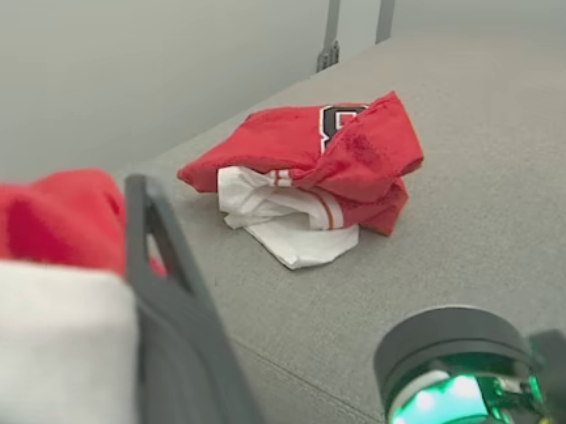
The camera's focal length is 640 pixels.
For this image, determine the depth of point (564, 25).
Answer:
Maybe 1.29 meters.
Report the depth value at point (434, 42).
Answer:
1.16 meters from the camera.
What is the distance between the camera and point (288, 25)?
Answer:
Estimated at 1.42 meters.
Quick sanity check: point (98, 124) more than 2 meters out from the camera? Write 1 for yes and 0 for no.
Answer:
0
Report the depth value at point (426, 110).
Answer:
I'd estimate 0.84 meters.
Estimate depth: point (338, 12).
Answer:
That's 1.55 meters.
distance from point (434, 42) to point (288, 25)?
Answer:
They're about 0.37 meters apart.
